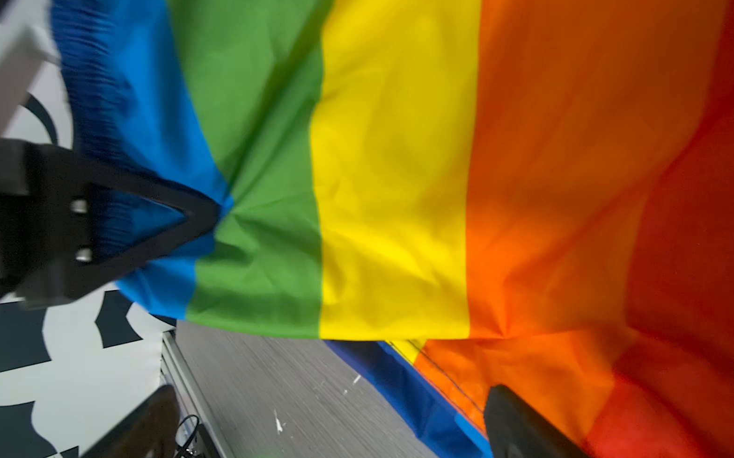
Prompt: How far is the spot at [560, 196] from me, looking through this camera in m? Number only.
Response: 0.130

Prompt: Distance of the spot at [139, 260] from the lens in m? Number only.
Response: 0.152

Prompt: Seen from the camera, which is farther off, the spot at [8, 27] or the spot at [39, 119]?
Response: spot at [39, 119]

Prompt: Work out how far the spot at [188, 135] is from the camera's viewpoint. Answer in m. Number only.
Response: 0.145

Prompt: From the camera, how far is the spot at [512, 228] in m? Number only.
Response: 0.137

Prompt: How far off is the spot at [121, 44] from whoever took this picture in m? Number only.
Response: 0.126

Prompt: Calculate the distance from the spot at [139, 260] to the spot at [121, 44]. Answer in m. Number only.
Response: 0.095

